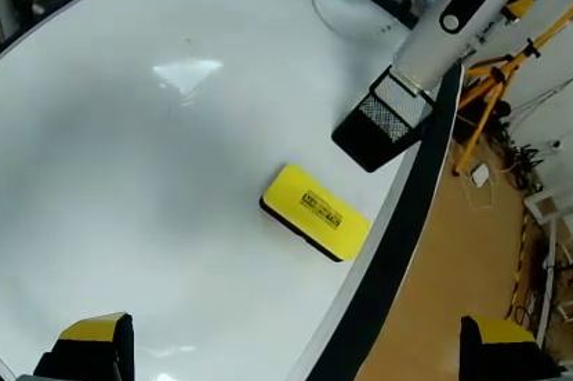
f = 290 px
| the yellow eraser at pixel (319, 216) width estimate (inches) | 2 |
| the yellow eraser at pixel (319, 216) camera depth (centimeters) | 28 |
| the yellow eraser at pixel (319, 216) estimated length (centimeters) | 11 |
